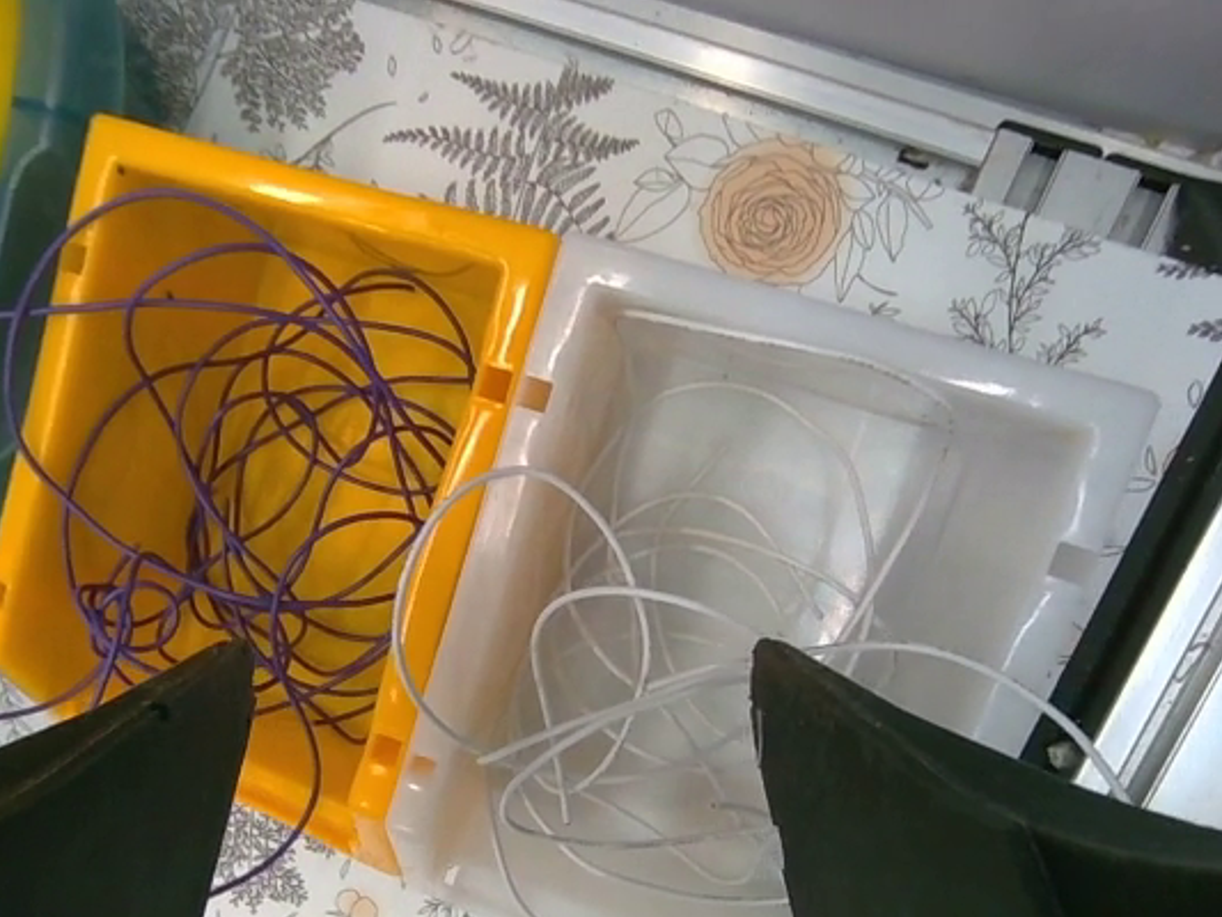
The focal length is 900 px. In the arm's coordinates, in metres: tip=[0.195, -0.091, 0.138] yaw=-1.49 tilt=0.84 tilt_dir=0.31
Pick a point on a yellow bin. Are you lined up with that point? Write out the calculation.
Yellow bin: at (484, 262)
Spot straight below the gripper: (604, 585)
Gap right in the picture ≈ -0.017 m
Gap up in the picture ≈ 0.079 m
Picture right, in the arm's axes = (cos(yaw), sin(yaw)) = (cos(-1.49), sin(-1.49)) = (0.081, -0.997)
Picture up, in the arm's axes = (-sin(yaw), cos(yaw)) = (0.997, 0.081)
Move = gap right × picture right + gap up × picture up = -0.017 × (0.081, -0.997) + 0.079 × (0.997, 0.081) = (0.077, 0.023) m
Target = tip + move = (0.195, -0.091) + (0.077, 0.023) = (0.272, -0.068) m
Distance to move = √(0.077² + 0.023²) = 0.080 m
Lined up (within 0.02 m)? 0.080 ≥ 0.02, so no
